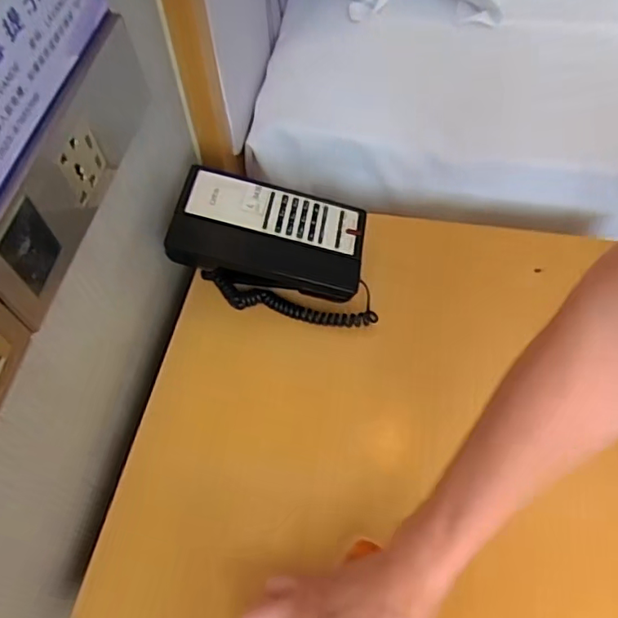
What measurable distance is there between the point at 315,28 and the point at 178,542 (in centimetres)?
69.0

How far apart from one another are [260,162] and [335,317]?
27.9cm

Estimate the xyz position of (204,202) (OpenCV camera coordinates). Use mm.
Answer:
(-111, -113, 580)

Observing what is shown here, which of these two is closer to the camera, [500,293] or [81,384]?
[81,384]

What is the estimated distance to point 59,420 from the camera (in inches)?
17.60

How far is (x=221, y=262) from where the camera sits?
55.6 centimetres

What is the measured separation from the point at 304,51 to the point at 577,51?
0.369m

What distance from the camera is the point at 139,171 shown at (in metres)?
0.534

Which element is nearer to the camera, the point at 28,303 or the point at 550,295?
the point at 28,303

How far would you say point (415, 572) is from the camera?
0.373 metres

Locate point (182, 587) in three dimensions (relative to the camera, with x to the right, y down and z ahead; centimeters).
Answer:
(-10.3, 22.7, 44.6)

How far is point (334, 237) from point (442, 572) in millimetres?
346

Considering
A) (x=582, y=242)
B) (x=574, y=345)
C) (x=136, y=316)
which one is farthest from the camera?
(x=582, y=242)

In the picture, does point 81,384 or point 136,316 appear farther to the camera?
point 136,316

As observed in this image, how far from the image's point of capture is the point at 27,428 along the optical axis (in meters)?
0.407

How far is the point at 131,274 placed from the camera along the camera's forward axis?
21.42 inches

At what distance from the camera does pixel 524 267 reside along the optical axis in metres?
0.631

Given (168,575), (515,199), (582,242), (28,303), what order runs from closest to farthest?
(28,303) < (168,575) < (582,242) < (515,199)

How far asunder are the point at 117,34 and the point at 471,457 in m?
0.432

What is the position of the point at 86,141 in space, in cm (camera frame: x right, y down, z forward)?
(-17.1, -12.9, 42.0)

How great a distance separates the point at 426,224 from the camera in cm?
66.2

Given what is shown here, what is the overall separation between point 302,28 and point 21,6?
0.517m

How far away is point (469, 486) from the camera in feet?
1.194
